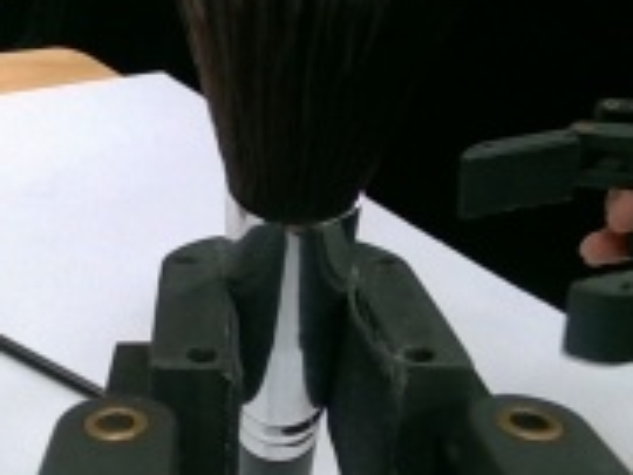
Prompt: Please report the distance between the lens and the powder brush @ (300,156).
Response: In camera coordinates, the powder brush @ (300,156) has a depth of 0.077 meters.

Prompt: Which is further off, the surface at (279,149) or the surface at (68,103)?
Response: Between the surface at (279,149) and the surface at (68,103), the greater distance from the camera belongs to the surface at (68,103).

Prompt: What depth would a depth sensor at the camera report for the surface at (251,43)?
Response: In camera coordinates, the surface at (251,43) has a depth of 0.070 meters.

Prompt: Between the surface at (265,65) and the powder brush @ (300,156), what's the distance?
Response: The actual distance between the surface at (265,65) and the powder brush @ (300,156) is close to 0.010 meters.

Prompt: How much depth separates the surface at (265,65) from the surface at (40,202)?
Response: The surface at (40,202) is farther from the camera than the surface at (265,65) by 0.338 meters.

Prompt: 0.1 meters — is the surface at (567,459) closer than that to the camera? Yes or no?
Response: Yes

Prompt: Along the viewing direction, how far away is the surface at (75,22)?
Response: Along the camera's viewing axis, the surface at (75,22) is 1.444 meters out.

